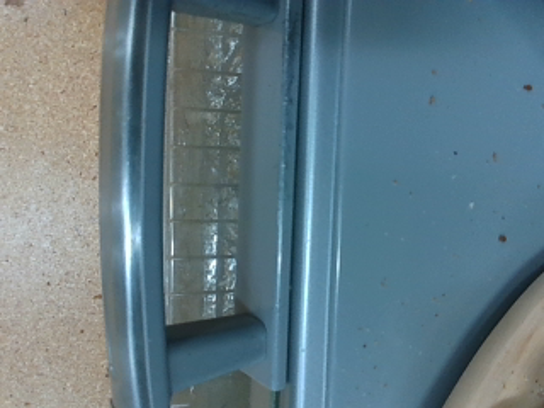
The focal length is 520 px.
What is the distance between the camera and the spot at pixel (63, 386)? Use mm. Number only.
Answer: 373
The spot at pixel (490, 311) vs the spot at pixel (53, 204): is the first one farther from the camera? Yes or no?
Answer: no
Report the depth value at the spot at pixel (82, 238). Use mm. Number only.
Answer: 366
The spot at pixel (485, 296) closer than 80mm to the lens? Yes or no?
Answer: no
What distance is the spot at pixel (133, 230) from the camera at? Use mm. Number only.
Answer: 127
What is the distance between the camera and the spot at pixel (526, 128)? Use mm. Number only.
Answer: 171
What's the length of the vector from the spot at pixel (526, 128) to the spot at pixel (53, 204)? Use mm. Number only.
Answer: 301
